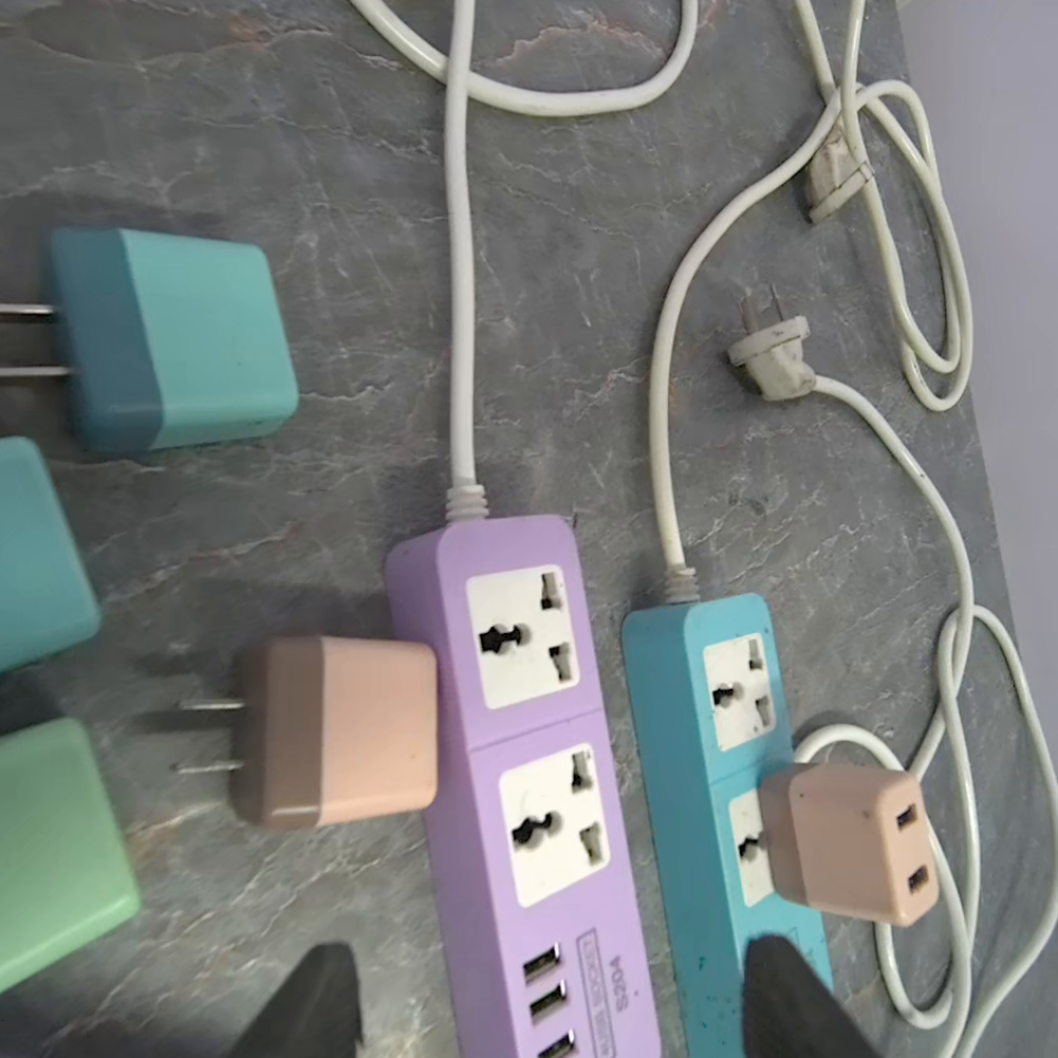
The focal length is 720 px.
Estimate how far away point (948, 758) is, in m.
0.398
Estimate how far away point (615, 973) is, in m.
0.204
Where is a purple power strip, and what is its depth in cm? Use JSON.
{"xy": [583, 925], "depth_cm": 20.0}
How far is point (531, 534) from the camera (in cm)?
20.6
